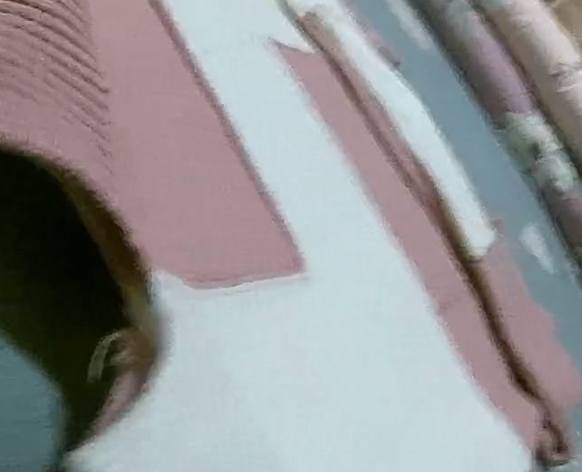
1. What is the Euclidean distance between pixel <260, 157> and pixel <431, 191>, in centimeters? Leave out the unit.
18.4
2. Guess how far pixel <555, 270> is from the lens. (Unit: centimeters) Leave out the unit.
82.4
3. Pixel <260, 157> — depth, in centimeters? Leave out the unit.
27.9
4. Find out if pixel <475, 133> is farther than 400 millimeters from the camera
yes
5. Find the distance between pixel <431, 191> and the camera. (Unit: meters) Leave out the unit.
0.431
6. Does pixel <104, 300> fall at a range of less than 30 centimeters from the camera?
yes
